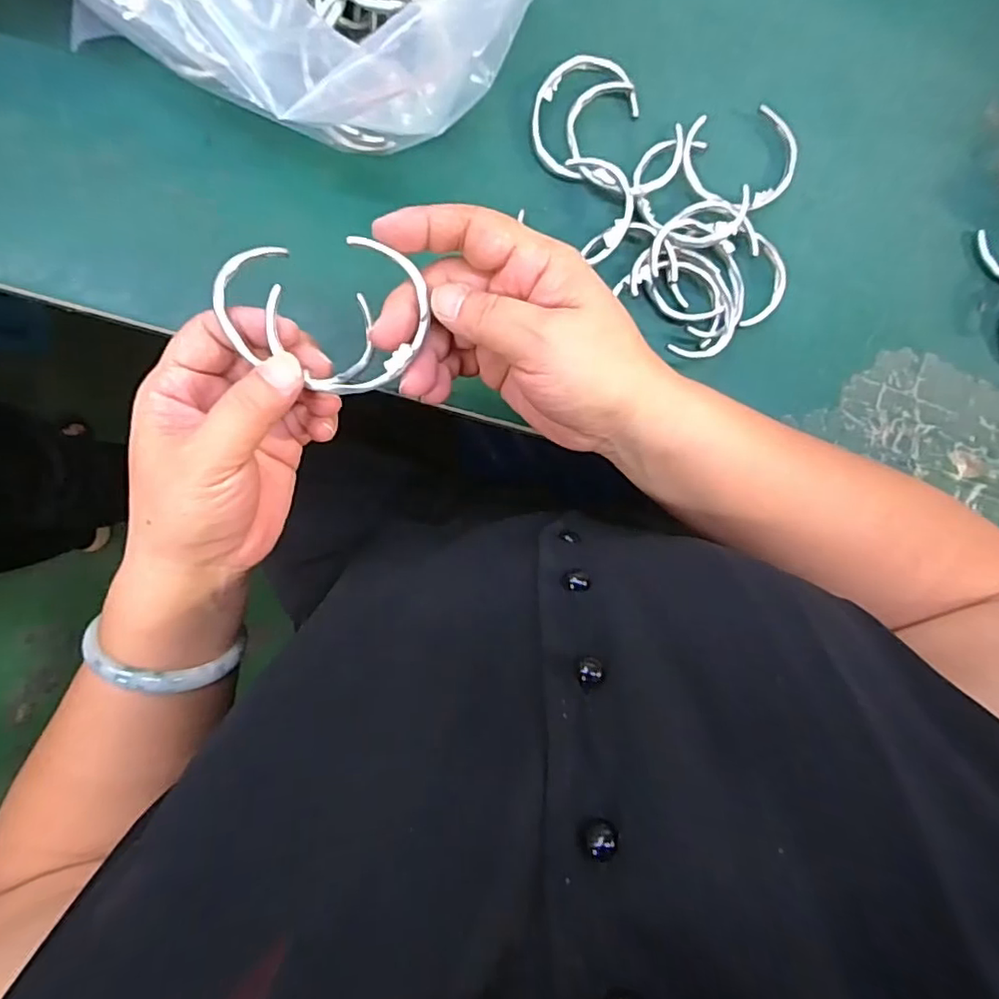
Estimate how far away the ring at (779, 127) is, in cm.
33.0
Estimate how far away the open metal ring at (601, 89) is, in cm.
32.8
